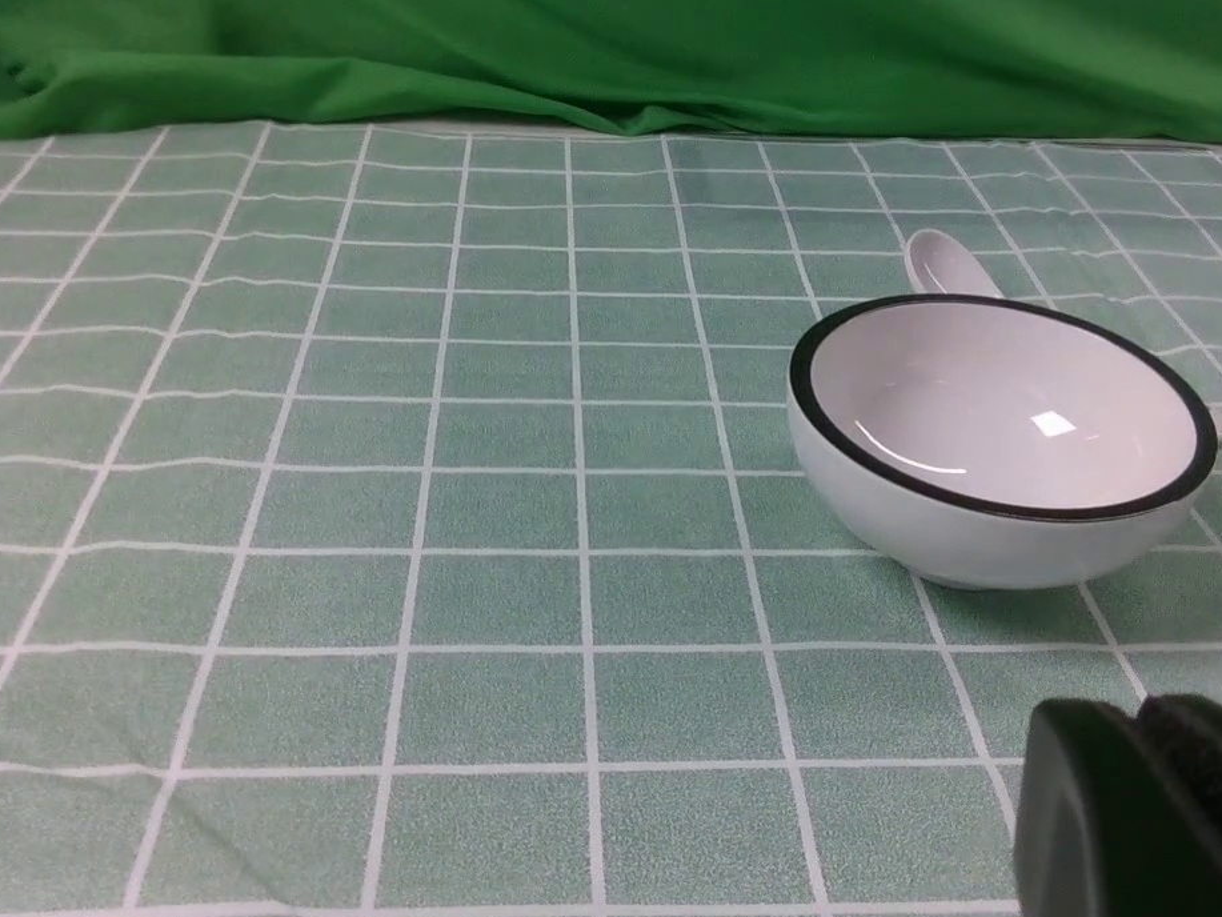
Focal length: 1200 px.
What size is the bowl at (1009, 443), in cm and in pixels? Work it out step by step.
Physical size ≈ 11.3 cm
Edge pixels: (793, 441), (1220, 441)
Size in the image = 1220 - 793 = 427 px
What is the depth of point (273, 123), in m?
0.585
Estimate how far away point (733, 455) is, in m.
0.393
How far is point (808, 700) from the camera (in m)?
0.307
